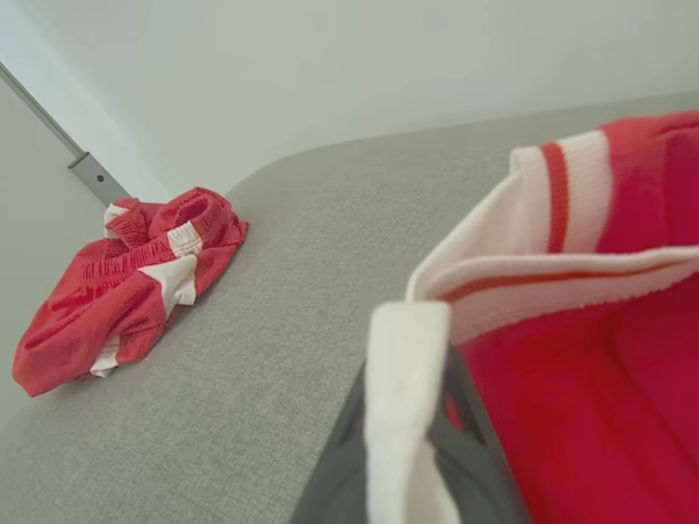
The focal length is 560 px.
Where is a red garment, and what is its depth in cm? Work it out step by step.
Location: (143, 271)
Edges: (24, 389), (210, 192)
Span in pixels = √((210 - 24)² + (389 - 192)²) = 271 px
Real span ≈ 18.8 cm
Distance from the camera = focal length · real span / span in pixels = 560 · 18.8 / 271 = 38.8 cm
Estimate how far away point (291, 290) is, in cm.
32.9
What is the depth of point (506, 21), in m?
0.482
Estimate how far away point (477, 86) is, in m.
0.544
